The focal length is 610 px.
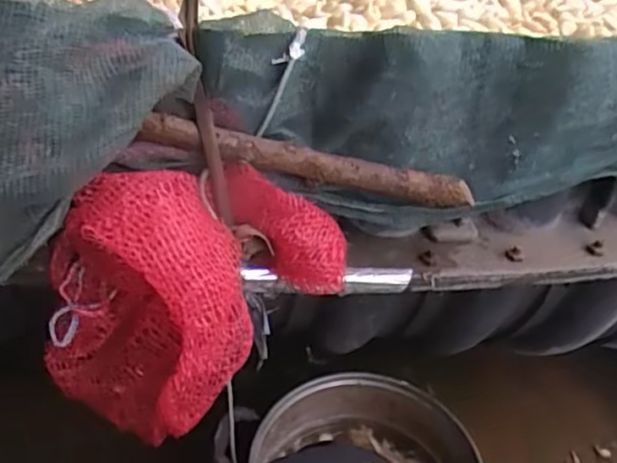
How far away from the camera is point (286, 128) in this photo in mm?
493

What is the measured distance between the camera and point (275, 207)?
1.561 ft

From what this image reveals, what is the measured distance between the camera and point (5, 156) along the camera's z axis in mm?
389

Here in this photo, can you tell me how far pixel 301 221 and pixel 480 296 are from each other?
0.867ft

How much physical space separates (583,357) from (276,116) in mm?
822

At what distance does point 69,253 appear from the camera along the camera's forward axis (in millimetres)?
465

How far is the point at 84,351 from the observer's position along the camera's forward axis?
474mm

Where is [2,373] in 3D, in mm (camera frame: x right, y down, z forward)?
(-449, 207, 895)

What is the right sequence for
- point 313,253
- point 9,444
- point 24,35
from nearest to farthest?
point 24,35
point 313,253
point 9,444

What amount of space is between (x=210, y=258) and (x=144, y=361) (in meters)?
0.101

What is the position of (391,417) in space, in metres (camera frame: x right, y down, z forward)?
(0.114, 0.256, 0.838)

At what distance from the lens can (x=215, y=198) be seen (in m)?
0.479

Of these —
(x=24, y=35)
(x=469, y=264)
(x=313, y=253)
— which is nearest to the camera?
(x=24, y=35)

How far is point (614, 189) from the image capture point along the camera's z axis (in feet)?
1.928

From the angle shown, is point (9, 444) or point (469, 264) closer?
point (469, 264)

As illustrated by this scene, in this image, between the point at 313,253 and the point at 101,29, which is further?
the point at 313,253

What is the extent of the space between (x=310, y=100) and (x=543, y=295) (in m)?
0.355

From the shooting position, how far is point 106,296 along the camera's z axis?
1.514 ft

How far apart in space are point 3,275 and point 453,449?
0.591 metres

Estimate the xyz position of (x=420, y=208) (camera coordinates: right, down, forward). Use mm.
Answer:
(93, -19, 506)

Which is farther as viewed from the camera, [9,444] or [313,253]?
[9,444]

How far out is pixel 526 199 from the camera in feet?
1.721

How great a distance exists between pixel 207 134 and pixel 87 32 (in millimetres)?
106
